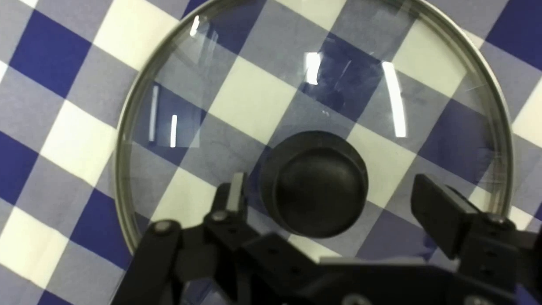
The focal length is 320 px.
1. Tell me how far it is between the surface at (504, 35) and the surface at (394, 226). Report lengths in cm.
13.6 centimetres
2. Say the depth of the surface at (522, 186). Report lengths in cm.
20.7 centimetres
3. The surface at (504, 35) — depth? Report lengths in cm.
19.9 centimetres
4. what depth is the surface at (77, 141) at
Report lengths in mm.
214 millimetres
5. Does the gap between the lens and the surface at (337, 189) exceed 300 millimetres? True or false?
false
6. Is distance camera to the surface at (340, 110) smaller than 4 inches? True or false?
false
